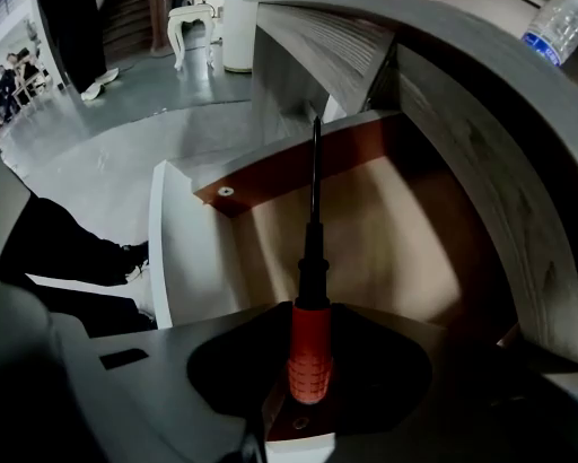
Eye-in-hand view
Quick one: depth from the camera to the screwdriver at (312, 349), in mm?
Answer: Roughly 90mm.
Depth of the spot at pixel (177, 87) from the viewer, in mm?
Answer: Maybe 623mm.
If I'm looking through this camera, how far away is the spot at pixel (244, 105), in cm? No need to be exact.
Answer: I'd estimate 62cm.
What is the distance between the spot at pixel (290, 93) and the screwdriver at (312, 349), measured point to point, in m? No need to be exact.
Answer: They're about 0.69m apart.
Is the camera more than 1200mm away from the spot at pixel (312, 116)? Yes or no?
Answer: no
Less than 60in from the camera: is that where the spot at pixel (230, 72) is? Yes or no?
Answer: yes
